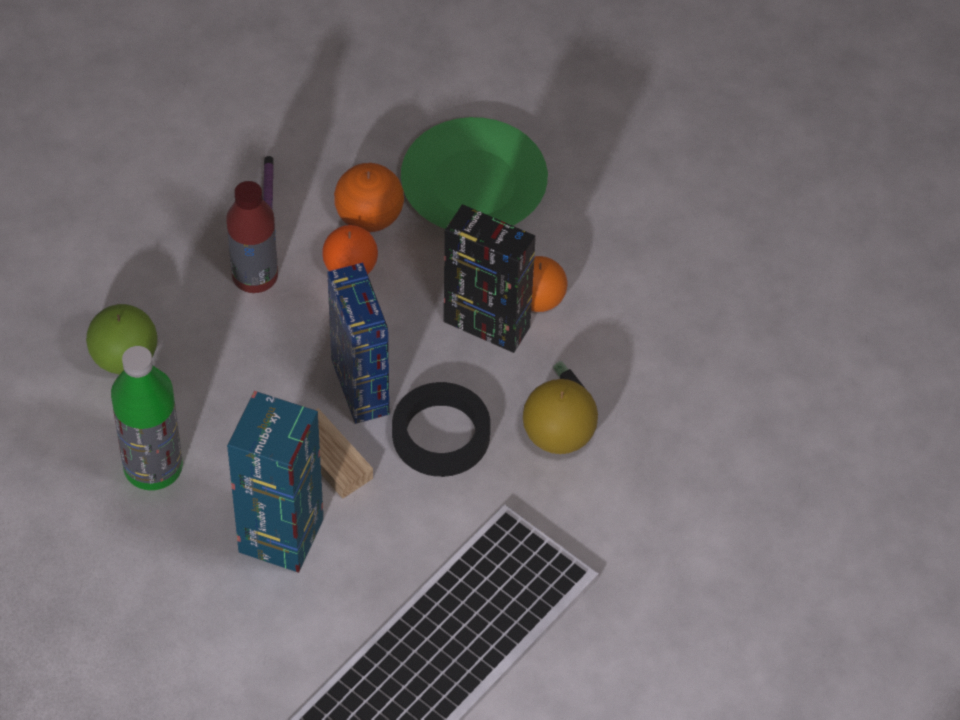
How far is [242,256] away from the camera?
3.09m

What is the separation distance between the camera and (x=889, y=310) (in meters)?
3.15

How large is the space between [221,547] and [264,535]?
7.7cm

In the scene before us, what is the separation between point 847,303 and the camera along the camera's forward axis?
3.15 metres

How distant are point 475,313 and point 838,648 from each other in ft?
1.79

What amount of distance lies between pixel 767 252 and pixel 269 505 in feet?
2.29

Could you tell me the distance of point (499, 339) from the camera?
10.156 ft

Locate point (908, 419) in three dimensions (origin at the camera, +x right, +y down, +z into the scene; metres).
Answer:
(0.471, 0.065, 3.065)

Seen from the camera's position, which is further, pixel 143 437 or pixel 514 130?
pixel 514 130

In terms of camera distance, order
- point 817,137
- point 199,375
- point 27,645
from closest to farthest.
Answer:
point 27,645 → point 199,375 → point 817,137

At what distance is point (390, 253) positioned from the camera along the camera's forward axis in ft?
10.42

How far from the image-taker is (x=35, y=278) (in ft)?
10.33

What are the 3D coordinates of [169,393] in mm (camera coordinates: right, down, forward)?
(-321, 35, 2887)

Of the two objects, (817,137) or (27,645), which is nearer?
(27,645)

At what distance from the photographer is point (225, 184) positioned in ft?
10.59

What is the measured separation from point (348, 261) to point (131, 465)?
34.8 centimetres

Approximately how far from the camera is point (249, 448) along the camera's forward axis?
2.77 m
